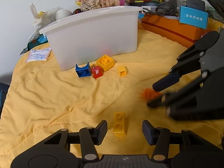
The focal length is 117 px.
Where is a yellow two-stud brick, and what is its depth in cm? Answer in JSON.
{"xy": [119, 124], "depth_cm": 16.9}
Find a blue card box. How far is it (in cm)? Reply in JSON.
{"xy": [193, 19], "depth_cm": 27.6}
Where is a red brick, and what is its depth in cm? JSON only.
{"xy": [97, 72], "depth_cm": 26.5}
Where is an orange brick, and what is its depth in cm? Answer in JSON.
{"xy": [149, 94], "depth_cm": 21.9}
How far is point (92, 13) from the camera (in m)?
0.22
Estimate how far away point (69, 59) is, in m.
0.29
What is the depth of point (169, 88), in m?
0.23
